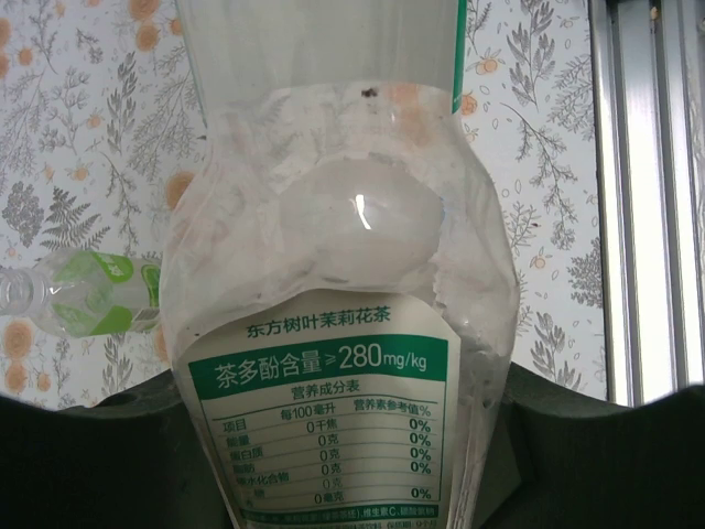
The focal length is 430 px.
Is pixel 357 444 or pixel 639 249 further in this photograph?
pixel 639 249

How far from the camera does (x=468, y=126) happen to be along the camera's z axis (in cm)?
36.3

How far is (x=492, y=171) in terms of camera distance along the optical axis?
355 mm

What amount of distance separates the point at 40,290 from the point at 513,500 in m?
0.32

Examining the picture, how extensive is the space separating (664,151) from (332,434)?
37.2cm

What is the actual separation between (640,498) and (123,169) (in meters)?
0.50

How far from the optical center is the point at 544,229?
0.34 meters

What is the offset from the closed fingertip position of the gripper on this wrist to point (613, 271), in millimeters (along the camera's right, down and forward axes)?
(202, -14, 180)

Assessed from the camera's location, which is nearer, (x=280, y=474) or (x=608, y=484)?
(x=608, y=484)

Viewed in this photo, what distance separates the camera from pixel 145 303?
1.178ft

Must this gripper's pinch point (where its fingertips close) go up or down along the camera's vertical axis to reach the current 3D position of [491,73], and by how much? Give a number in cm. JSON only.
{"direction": "up", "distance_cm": 18.1}

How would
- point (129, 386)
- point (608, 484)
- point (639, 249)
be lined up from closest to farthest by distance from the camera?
point (608, 484)
point (639, 249)
point (129, 386)

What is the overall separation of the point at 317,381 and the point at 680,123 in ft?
1.26

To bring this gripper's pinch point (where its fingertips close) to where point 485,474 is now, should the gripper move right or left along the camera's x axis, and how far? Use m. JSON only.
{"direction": "right", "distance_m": 0.025}

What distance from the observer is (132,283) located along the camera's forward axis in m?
0.35

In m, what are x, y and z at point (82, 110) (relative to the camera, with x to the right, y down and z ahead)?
(-0.291, -0.169, 0.467)

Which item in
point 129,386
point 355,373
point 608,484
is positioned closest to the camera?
point 608,484

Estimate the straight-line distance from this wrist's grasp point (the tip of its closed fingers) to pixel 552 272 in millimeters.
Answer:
249

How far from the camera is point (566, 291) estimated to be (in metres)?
0.34

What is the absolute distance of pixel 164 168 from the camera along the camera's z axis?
1.427 feet

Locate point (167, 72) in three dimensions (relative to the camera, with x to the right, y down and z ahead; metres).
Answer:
(-0.186, -0.200, 0.442)

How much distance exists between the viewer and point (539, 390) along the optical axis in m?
0.08

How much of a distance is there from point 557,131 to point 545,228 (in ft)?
0.26

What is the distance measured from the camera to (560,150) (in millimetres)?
344

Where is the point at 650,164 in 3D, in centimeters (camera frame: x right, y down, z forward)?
(23.2, -7.7, 32.8)

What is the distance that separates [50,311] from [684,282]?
45.5 cm

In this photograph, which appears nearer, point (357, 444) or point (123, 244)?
point (357, 444)
